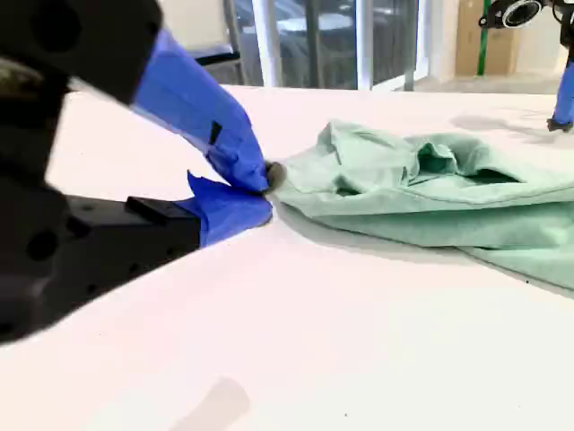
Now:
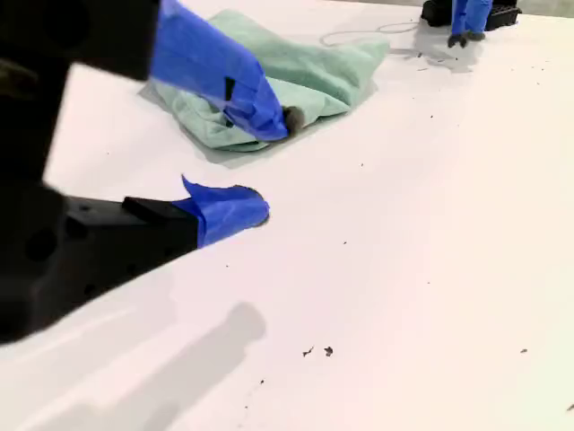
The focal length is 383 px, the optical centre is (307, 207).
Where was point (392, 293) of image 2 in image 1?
out of view
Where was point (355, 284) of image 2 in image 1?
out of view
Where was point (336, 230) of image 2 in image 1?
[498, 374]
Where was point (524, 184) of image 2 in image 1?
out of view
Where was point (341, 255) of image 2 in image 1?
[511, 419]
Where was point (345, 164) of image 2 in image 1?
[498, 276]
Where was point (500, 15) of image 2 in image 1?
out of view
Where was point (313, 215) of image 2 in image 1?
[461, 345]
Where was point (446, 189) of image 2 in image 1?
out of view
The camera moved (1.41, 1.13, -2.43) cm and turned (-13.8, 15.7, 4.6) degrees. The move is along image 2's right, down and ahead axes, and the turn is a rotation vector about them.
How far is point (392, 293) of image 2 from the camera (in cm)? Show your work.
Same point in image 1: out of view, so can't triangulate
Depth by eye ≈ 15.4 cm
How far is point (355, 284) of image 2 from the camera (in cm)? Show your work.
Same point in image 1: out of view, so can't triangulate
Depth by eye ≈ 15.7 cm
